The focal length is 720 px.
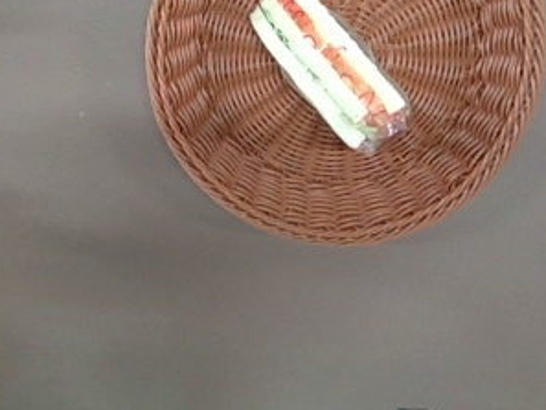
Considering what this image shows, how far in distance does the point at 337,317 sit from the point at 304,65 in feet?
0.84

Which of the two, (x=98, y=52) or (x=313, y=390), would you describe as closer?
(x=98, y=52)

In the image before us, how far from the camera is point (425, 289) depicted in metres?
0.65

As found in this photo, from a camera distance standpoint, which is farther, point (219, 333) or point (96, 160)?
point (219, 333)

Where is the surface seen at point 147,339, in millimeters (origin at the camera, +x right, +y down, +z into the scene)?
(-118, 126, 670)

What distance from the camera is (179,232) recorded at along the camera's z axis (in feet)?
2.08

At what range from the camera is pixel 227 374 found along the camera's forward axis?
2.226ft

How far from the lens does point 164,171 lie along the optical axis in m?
0.62

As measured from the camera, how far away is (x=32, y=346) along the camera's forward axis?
67.6 centimetres

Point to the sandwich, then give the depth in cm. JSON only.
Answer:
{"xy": [326, 63], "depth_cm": 49.2}

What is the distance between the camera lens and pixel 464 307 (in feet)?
2.13

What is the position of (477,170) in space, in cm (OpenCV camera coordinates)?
(15.6, -2.7, 55.4)

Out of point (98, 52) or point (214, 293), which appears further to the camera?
point (214, 293)

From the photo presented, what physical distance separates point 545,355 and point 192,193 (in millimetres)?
353

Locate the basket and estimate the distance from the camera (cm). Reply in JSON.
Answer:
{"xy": [203, 107], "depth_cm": 57.6}

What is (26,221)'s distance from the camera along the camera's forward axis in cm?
63.5

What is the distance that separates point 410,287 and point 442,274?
3.0cm

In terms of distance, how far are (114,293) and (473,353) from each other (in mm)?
334

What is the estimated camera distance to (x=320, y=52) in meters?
0.49
